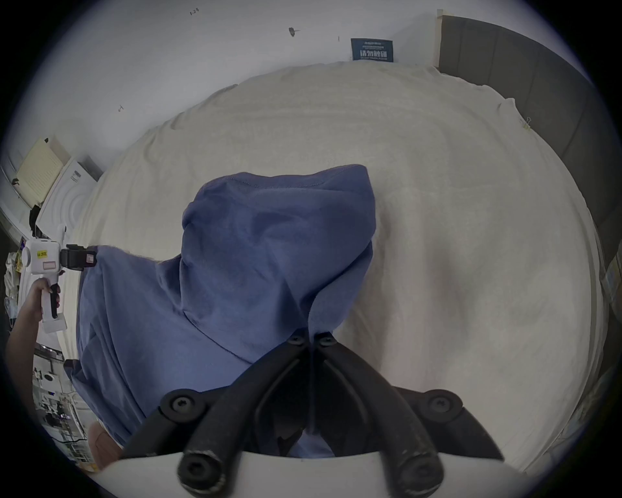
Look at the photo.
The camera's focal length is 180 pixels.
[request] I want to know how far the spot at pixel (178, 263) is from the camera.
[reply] 6.3 in
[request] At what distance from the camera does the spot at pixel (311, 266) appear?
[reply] 4.8 in
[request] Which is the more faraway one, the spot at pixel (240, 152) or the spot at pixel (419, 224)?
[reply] the spot at pixel (240, 152)
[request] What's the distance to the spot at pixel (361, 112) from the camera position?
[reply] 7.9 in
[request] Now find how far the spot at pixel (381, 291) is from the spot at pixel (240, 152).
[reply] 8.8 in
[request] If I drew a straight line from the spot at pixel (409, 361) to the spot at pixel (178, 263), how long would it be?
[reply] 8.6 in
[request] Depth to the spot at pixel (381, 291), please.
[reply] 4.4 in
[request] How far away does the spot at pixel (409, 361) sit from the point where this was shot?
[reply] 3.6 in
